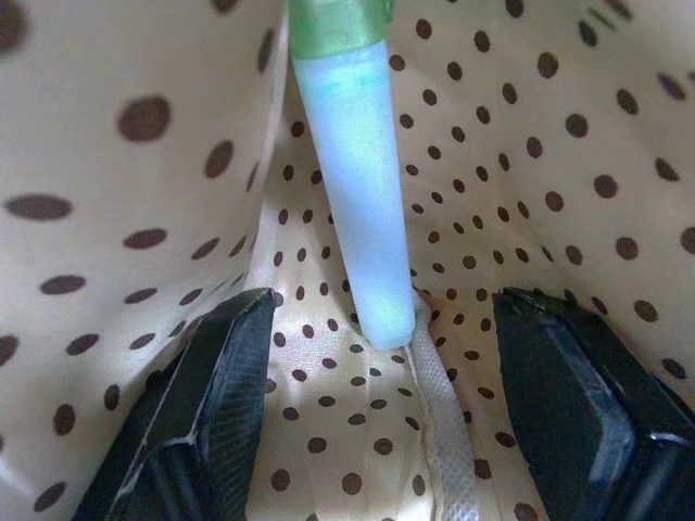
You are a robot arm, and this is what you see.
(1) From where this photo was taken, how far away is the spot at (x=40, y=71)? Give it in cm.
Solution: 3.9 centimeters
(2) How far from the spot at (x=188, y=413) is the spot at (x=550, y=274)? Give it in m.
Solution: 0.073 meters
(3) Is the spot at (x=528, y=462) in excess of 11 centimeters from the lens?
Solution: nope
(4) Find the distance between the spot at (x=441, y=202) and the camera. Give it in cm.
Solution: 11.5 centimeters
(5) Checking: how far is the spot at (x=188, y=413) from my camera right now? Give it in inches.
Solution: 2.4 inches
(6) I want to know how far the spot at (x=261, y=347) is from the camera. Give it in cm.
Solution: 8.6 centimeters
